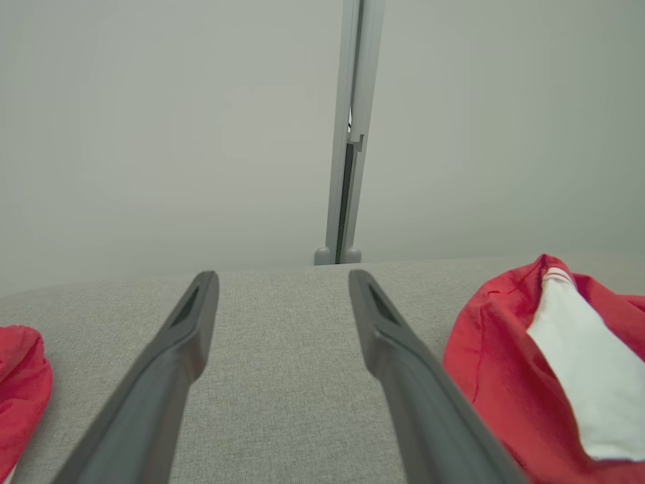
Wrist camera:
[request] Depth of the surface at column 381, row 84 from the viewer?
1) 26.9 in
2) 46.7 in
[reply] 1
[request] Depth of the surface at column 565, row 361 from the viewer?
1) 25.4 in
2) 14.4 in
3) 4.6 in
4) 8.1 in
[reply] 4
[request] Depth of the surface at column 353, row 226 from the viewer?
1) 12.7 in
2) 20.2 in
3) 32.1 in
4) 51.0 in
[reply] 3
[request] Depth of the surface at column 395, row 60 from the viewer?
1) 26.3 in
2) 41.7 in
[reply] 1
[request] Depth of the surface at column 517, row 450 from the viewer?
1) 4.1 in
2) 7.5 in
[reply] 2
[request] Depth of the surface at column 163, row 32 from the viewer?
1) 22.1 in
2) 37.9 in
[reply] 1
